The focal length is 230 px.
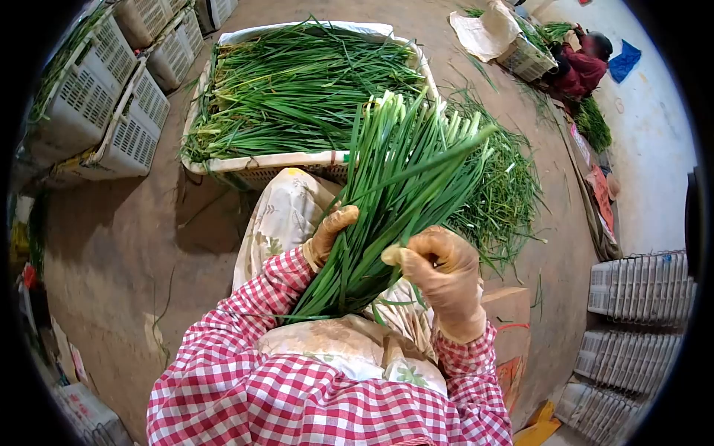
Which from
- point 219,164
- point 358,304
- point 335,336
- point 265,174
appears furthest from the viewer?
point 265,174

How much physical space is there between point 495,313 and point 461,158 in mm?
628

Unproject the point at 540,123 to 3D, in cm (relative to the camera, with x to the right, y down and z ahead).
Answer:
(134.9, -73.4, 112.3)

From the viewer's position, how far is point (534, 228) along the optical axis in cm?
97.0

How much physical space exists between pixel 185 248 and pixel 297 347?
76.6cm

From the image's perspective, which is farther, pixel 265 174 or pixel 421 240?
pixel 265 174

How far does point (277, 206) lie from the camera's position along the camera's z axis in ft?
1.26

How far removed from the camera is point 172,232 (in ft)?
2.30

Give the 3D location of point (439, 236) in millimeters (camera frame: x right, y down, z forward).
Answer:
(79, 11, 203)

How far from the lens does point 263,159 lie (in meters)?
0.45

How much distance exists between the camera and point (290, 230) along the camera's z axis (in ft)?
1.26

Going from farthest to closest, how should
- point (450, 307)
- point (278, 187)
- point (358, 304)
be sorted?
point (278, 187), point (358, 304), point (450, 307)

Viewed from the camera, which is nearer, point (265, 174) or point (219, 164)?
point (219, 164)

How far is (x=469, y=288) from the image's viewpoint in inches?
7.57

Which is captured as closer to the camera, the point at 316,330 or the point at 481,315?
the point at 481,315

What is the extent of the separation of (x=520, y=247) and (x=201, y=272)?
145.2 centimetres

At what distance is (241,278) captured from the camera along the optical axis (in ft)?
1.40

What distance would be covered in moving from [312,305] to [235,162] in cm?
35.1

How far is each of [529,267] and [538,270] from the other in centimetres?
9.7

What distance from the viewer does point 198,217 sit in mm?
729

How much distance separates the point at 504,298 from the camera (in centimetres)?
60.2

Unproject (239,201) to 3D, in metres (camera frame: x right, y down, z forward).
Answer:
(-0.425, -0.085, 0.765)

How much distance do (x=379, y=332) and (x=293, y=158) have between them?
0.37 m
